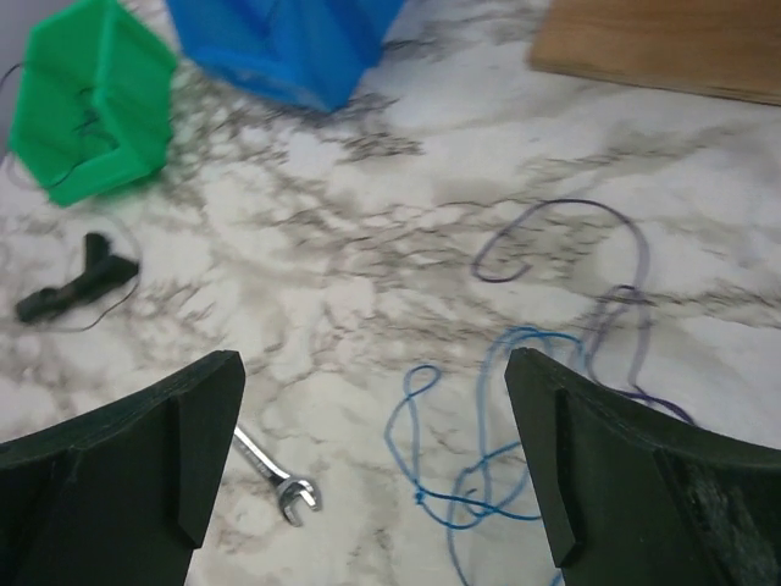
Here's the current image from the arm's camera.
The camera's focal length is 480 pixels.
[request] Need to know: does aligning with the wooden board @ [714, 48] require a leftward move of the jaws? True or false?
[reply] False.
[request] How far must the end effector move forward until its tips are level with the wooden board? (in m) A rough figure will do.
[reply] About 0.21 m, forward only.
[request] From the tips of the fingers, how far forward along the approach axis is the blue bin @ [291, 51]? (in m) A rough figure will do.
[reply] About 0.26 m along the axis.
